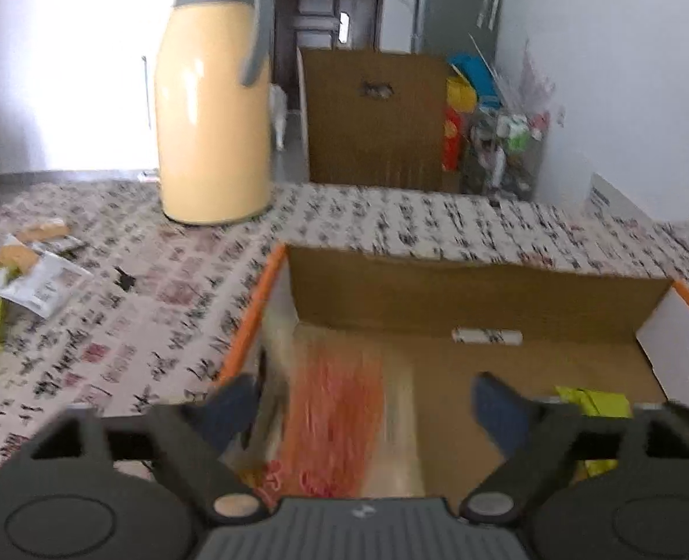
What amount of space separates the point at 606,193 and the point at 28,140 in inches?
139.06

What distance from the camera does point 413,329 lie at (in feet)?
1.084

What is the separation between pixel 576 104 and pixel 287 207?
1526 mm

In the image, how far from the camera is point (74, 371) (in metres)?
0.270

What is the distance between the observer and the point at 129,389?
0.264 metres

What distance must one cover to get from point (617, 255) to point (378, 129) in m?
0.734

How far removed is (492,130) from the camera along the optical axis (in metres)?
1.875

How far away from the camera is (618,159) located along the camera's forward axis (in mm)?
1196

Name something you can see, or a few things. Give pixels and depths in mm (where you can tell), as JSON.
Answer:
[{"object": "green packet", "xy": [595, 398], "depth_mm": 242}, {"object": "open cardboard box", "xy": [478, 291], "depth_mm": 308}, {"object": "orange-and-yellow snack packet", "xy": [339, 413]}, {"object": "tall yellow thermos", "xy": [214, 99], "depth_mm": 406}]

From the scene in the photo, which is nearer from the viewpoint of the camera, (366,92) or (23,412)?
(23,412)

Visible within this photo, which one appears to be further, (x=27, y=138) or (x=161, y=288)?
(x=27, y=138)

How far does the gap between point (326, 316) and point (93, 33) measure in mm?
2844

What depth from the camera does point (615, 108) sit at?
1191mm

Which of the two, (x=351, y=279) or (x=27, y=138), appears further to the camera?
(x=27, y=138)

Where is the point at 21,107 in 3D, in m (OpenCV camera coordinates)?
(-2.369, -1.228, 2.317)

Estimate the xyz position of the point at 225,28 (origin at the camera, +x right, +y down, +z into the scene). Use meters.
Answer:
(-0.124, -0.253, 0.375)

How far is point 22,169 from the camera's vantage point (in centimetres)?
259.3

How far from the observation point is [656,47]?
0.905 m
